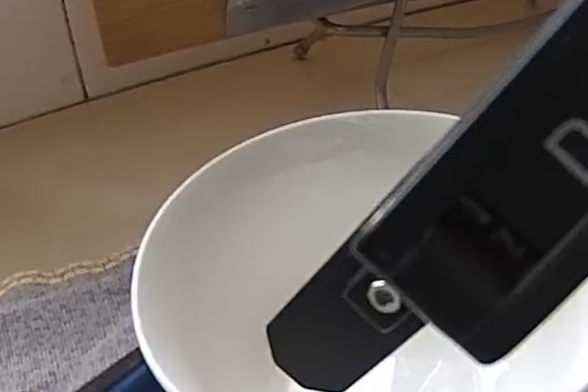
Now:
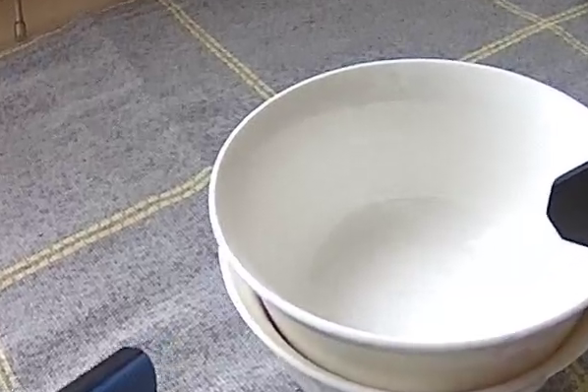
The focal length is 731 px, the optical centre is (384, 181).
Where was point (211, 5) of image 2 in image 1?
out of view
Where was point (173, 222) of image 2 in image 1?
out of view
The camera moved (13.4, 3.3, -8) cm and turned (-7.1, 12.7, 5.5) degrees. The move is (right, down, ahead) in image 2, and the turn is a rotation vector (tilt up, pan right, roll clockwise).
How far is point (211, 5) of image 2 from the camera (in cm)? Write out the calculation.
Same point in image 1: out of view, so can't triangulate
Depth by eye: about 38.4 cm
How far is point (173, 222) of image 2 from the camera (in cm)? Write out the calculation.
Same point in image 1: out of view, so can't triangulate
Depth by eye: about 26.5 cm
